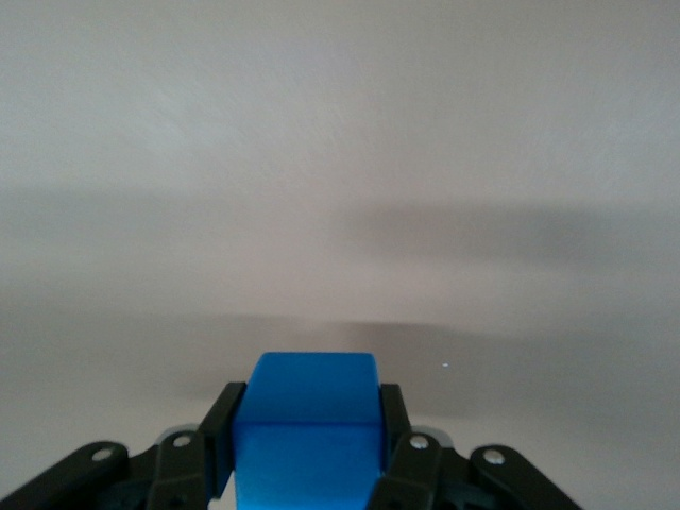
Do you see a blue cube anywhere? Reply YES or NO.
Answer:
YES
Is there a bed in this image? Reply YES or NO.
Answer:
NO
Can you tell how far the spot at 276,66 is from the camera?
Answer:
Roughly 21.2 cm from the viewpoint.
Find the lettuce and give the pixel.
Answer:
I can't find the lettuce in this picture.
